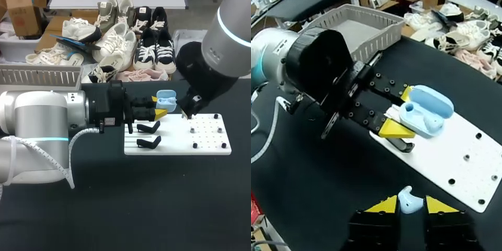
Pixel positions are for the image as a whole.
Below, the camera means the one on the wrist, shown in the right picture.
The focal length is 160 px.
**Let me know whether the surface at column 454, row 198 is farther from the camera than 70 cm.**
No

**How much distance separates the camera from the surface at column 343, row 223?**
28.6 cm

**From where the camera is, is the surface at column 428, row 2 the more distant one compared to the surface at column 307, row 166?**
Yes

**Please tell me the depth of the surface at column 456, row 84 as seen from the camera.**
37.6 cm

